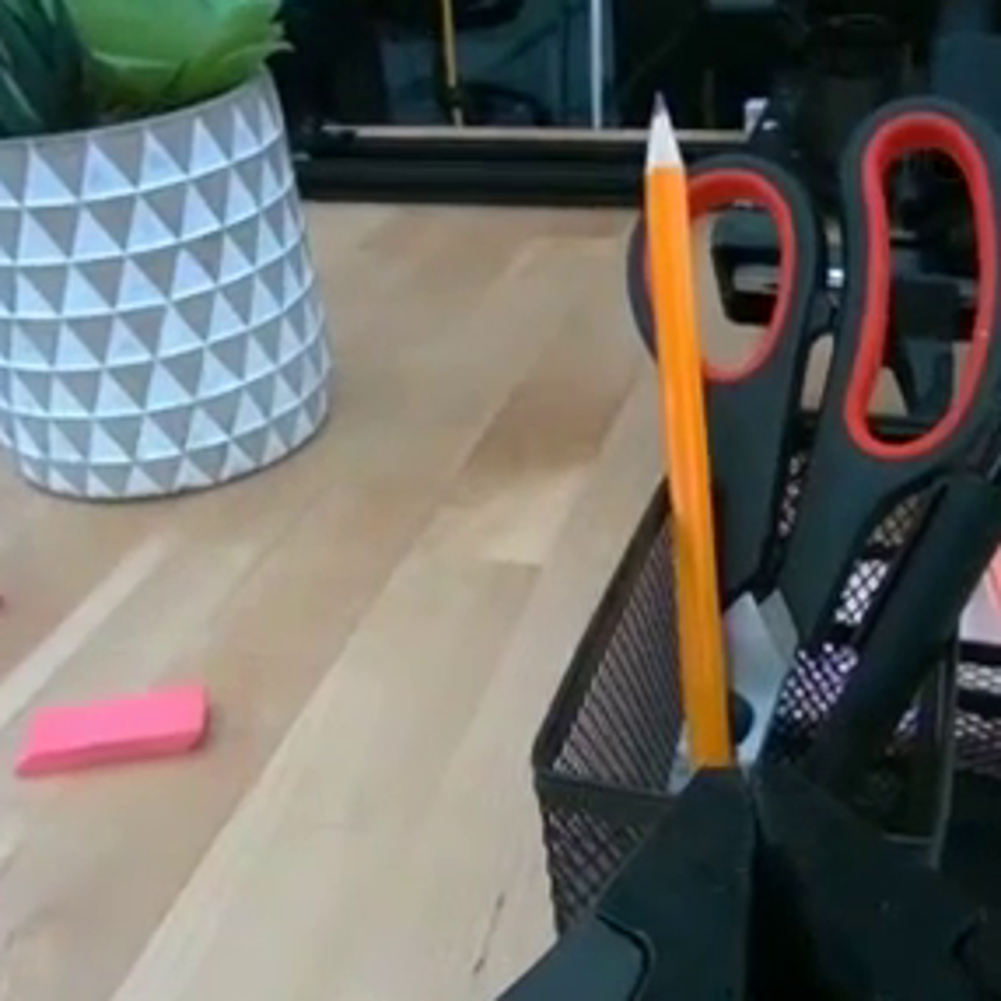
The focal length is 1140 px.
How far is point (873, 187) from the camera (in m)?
0.204
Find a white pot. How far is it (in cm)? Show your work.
Position in the image: (110, 239)
Edge pixels: (77, 133), (156, 496)
Apparent span = sqrt((156 - 77)**2 + (496 - 133)**2) = 371 px
Actual span ~ 12.0 cm
Depth = focal length * actual span / apparent span = 1140 * 12.0 / 371 = 36.9 cm
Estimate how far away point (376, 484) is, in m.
0.411
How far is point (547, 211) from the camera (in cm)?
65.2
